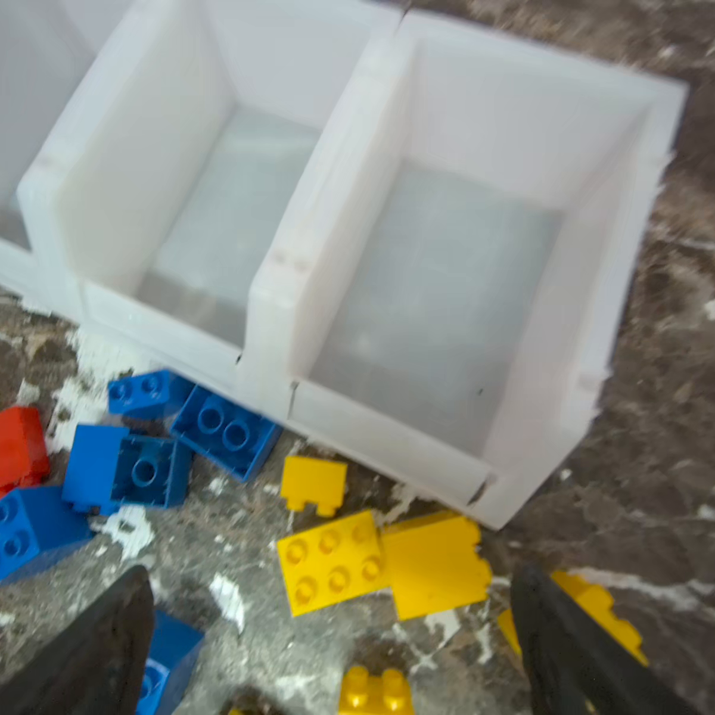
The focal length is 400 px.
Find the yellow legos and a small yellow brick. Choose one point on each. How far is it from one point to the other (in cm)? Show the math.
Yellow legos: pixel (330, 561), depth ~ 18.9 cm
Small yellow brick: pixel (372, 689), depth ~ 18.1 cm
Offset in the image plane ~ 5.3 cm
Depth offset = 18.9 - 18.1 = 0.8 cm
Total distance = sqrt(offset in the image plane**2 + depth offset**2) = sqrt(5.3**2 + 0.8**2) = 5.4 cm
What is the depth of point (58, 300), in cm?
21.3
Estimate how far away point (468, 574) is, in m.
0.172
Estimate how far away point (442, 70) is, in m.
0.187
